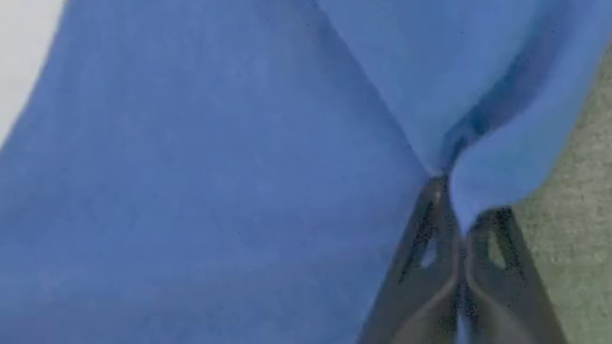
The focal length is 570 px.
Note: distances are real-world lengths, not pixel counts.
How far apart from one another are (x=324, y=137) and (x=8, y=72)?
0.069m

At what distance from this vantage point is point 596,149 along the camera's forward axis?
85 millimetres

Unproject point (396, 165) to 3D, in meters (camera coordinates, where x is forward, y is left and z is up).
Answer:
(0.103, -0.016, 0.001)

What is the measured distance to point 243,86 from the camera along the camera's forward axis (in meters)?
0.114

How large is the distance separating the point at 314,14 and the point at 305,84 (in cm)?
1.3

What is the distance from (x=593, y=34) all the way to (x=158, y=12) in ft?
0.265

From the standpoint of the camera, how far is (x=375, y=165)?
10.4 cm

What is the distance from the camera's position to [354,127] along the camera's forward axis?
0.345ft

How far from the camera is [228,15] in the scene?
11.4 centimetres

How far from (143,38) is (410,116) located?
5.6cm

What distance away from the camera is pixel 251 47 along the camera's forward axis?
0.113 m

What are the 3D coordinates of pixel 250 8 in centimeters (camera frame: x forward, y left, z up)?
(11.3, 1.0, 3.0)

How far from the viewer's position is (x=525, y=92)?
0.299 feet

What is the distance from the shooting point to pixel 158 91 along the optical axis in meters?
0.121

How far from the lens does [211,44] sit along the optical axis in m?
0.116

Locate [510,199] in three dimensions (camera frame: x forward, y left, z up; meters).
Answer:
(0.090, -0.033, -0.005)
